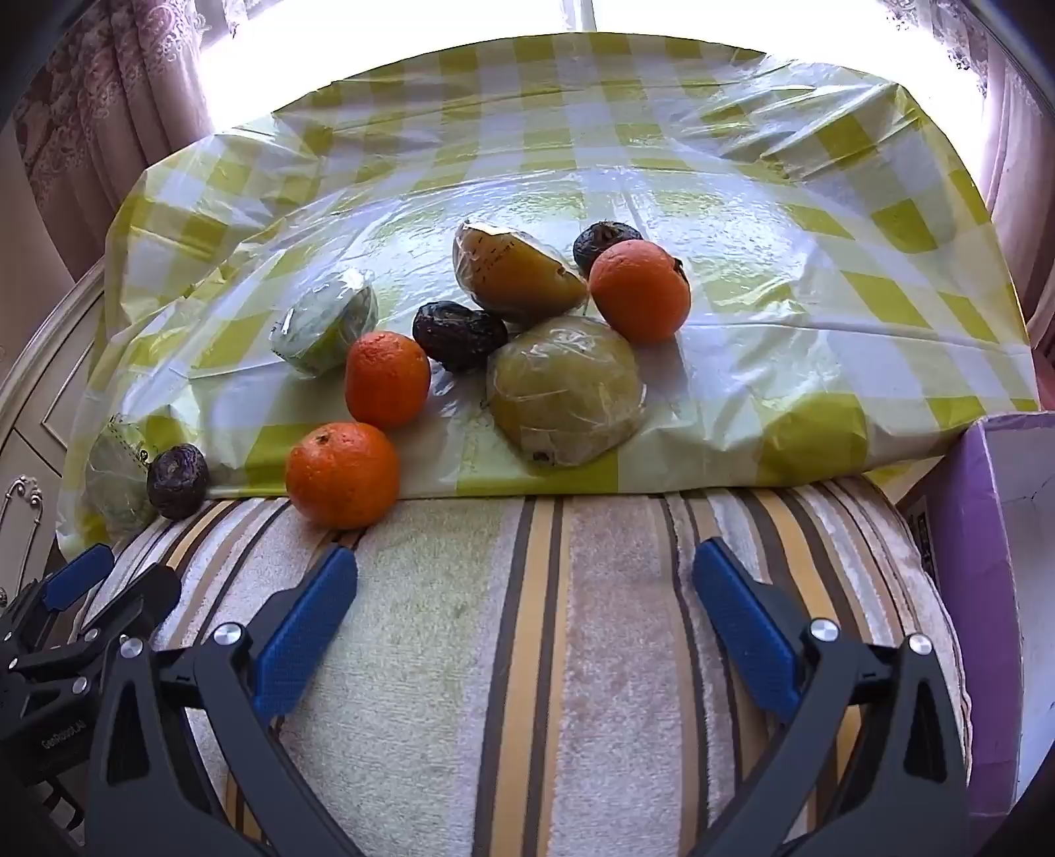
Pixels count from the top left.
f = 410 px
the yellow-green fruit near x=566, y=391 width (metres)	0.05
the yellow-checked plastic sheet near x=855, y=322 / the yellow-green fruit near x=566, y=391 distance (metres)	0.18
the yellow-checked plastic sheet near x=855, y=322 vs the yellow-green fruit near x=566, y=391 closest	yellow-green fruit
